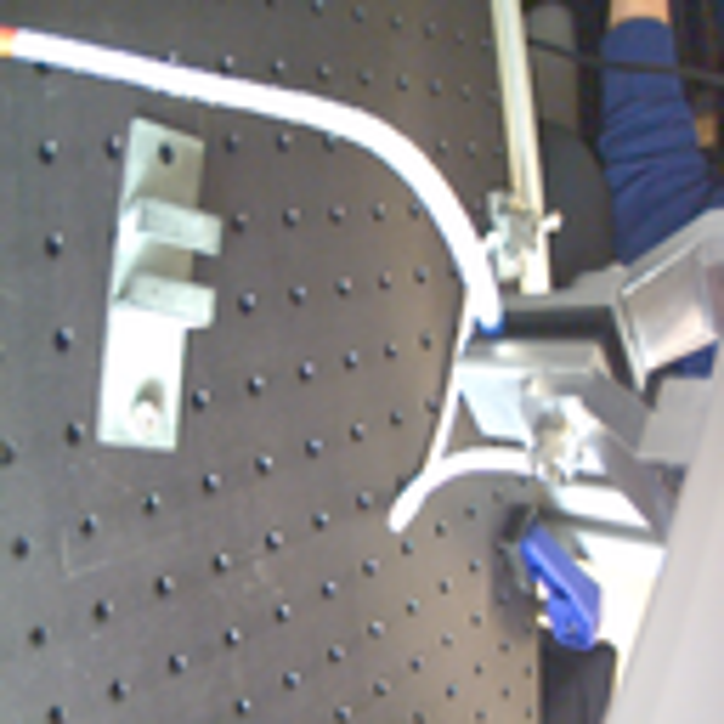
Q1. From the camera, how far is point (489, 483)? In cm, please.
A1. 33.8 centimeters

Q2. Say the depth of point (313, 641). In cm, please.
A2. 25.9 centimeters

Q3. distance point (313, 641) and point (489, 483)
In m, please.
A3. 0.131 meters

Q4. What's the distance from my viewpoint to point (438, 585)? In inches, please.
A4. 12.3 inches

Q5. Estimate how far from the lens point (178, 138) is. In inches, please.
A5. 8.4 inches

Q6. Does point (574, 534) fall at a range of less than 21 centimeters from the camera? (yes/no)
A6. No

